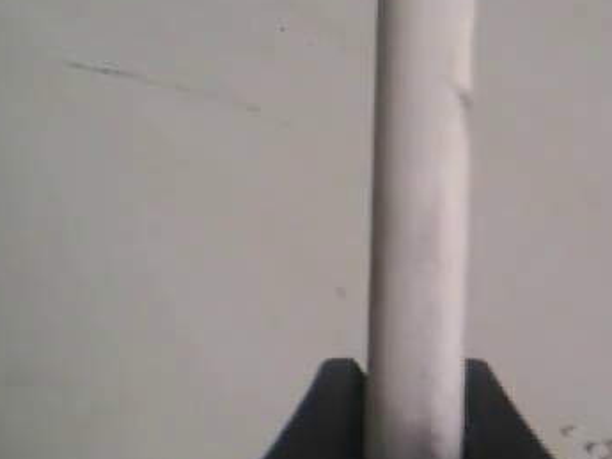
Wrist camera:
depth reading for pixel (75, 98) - 29.6 cm
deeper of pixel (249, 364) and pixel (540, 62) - pixel (540, 62)
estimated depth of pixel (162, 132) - 29.1 cm
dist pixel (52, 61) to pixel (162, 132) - 4.8 cm
